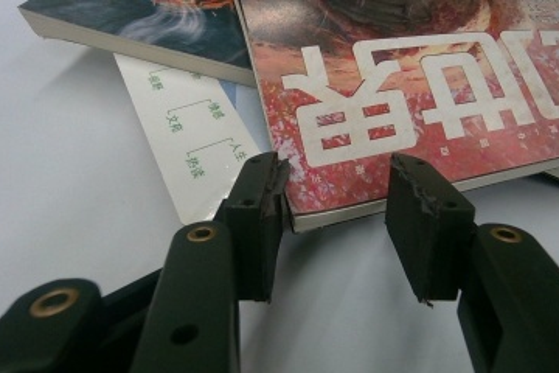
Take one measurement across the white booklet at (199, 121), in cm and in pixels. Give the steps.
Physical size ~ 3.2 cm
Endpoints: (148, 142), (233, 108)
Size in pixels = sqrt((233 - 148)**2 + (142 - 108)**2) = 92 px
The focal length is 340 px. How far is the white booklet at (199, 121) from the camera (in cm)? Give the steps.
Depth = focal length * physical size / size in pixels = 340 * 3.2 / 92 = 11.8 cm
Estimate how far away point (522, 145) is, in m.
0.11
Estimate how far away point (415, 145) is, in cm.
10.5
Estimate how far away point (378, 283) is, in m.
0.11
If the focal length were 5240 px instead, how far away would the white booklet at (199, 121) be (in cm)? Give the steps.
Depth = focal length * physical size / size in pixels = 5240 * 3.2 / 92 = 182.3 cm
